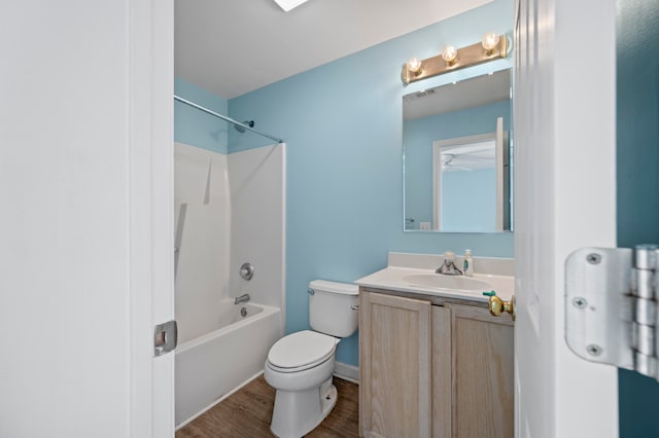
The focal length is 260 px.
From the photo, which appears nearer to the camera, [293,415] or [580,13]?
[580,13]

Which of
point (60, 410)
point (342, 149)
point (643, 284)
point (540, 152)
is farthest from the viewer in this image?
point (342, 149)

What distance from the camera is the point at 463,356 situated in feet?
3.76

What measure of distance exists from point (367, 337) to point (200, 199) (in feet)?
6.25

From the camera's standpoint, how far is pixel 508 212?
150 centimetres

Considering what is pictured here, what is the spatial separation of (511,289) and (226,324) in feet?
7.47

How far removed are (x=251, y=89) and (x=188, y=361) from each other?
7.55ft

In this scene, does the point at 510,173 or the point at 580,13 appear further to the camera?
the point at 510,173

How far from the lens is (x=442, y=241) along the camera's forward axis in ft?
5.53

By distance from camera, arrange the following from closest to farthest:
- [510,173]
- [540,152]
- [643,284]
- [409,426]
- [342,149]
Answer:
[643,284] → [540,152] → [409,426] → [510,173] → [342,149]

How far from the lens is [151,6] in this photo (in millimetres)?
552

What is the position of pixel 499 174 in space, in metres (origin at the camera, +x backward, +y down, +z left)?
(-1.52, -0.26, -0.98)

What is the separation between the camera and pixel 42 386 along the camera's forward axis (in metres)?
0.42

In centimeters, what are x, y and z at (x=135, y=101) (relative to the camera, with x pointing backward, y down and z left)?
(-52, -23, 39)

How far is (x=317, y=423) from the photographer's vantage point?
155cm

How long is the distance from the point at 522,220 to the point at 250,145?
94.5 inches

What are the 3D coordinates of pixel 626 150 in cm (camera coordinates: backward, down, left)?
(-34, -9, -38)

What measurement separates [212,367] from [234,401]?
0.28 meters

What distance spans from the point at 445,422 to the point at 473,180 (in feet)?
4.20

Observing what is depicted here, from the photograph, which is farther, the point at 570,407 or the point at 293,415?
the point at 293,415

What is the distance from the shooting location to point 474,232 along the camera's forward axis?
1.59 m

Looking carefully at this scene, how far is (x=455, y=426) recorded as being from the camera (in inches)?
45.7

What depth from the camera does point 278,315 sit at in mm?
2279
